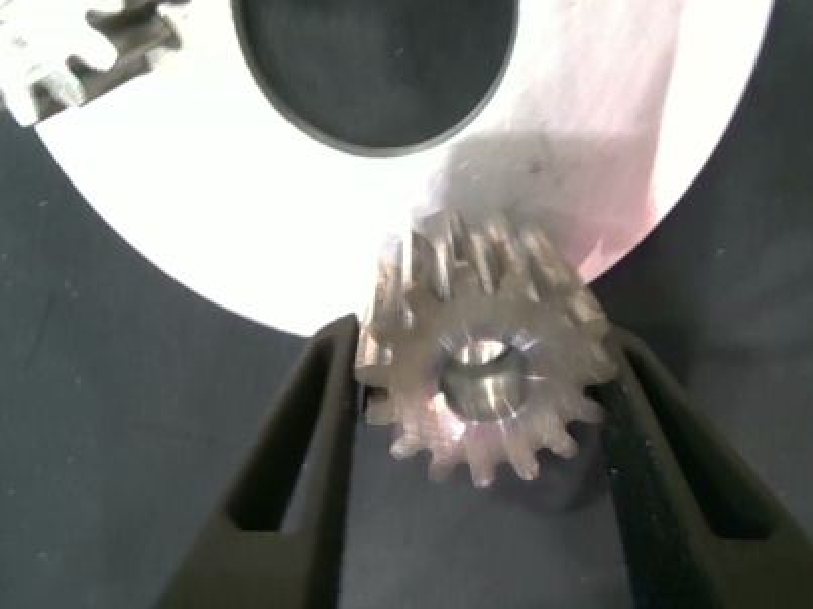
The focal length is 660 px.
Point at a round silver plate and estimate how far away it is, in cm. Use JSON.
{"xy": [261, 210], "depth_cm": 13.9}
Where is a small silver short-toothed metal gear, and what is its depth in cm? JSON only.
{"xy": [485, 357], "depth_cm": 11.1}
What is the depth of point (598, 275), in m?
0.15
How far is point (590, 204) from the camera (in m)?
0.14
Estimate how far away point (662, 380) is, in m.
0.10
